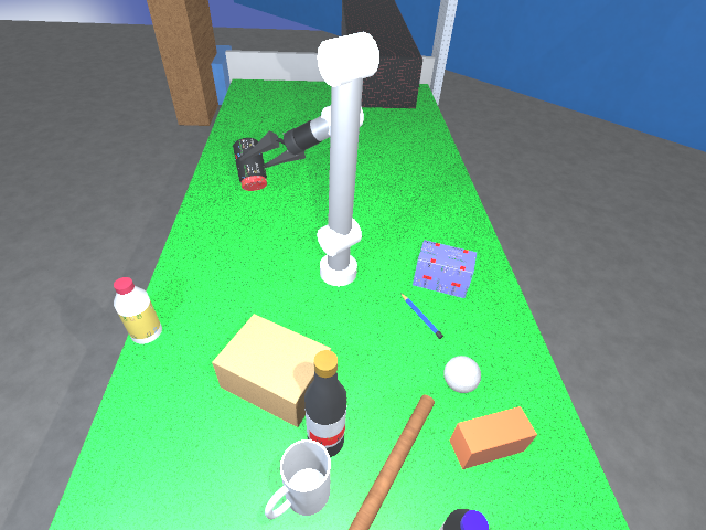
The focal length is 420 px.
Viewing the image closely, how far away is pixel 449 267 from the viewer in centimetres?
88.0

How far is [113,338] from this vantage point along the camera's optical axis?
156.2cm

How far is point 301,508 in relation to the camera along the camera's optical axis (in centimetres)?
58.6

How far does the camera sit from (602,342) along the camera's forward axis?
164.6 centimetres

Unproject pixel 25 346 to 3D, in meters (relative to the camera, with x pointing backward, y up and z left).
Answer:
(-1.522, -0.293, 1.181)

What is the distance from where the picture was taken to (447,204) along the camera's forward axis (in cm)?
117.6

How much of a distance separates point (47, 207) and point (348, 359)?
2.046 meters

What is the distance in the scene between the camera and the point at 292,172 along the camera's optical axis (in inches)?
49.54

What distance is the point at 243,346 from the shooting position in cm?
71.5

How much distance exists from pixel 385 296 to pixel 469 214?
39.2cm

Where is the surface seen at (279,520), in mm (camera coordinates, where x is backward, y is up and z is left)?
(-603, -365, 105)

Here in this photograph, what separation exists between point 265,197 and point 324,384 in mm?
739

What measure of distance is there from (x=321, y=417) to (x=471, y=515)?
216 mm

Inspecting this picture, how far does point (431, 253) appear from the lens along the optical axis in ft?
2.977

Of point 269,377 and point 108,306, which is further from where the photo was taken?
point 108,306

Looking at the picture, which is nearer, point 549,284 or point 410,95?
point 410,95

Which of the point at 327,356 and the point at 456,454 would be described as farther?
the point at 456,454
